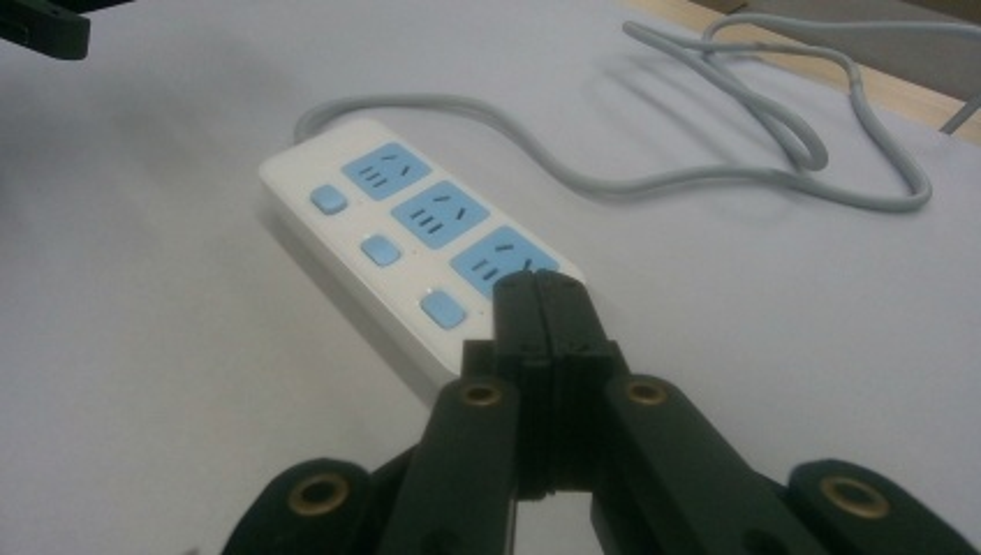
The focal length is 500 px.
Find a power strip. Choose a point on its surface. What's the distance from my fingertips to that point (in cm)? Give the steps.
Where the fingertips would meet: pixel (529, 306), depth ≈ 11.2 cm
Power strip: pixel (417, 243), depth ≈ 21.8 cm
Ahead = object depth − fingertip depth = 21.8 − 11.2 = 10.6 cm
Right of the fingertips ≈ -4.0 cm
Down from the fingertips ≈ -2.1 cm
Distance = √(ahead² + right² + down²) = √(10.6² + (-4.0)² + (-2.1)²) = 11.5 cm
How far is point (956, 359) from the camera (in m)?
0.217
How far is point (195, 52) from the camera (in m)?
0.383
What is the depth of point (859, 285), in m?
0.243
